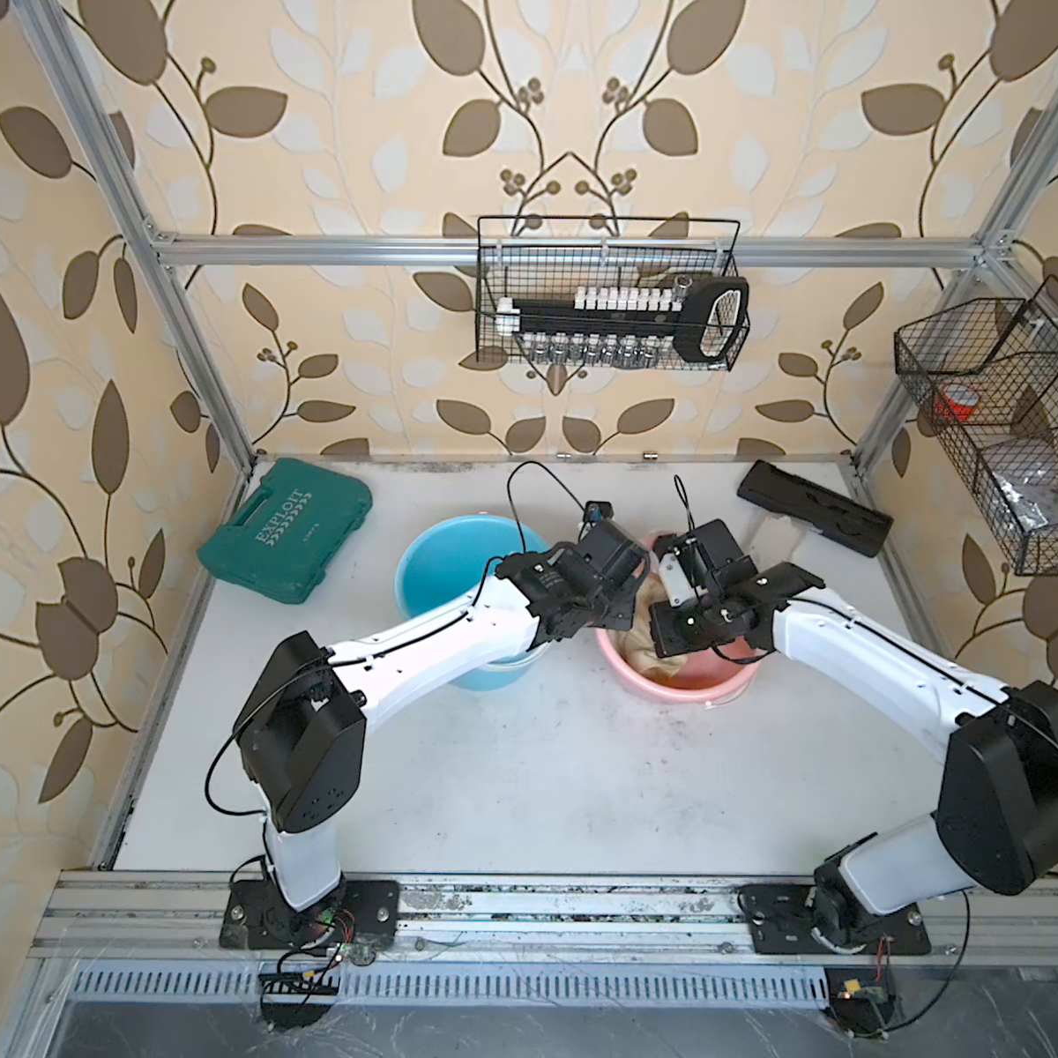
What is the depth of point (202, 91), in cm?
80.0
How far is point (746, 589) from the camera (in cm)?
63.0
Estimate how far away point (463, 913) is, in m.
0.765
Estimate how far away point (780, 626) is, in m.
0.596
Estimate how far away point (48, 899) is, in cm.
76.6
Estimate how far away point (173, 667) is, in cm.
101.0
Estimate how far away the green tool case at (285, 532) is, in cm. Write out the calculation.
Physical span ~ 25.0 cm
Edge pixels: (240, 588), (330, 476)
Apparent span = sqrt((330 - 240)**2 + (588 - 476)**2) = 144 px
Focal length ~ 650 px
Distance from the camera = focal length * physical span / apparent span = 650 * 25.0 / 144 = 112.8 cm
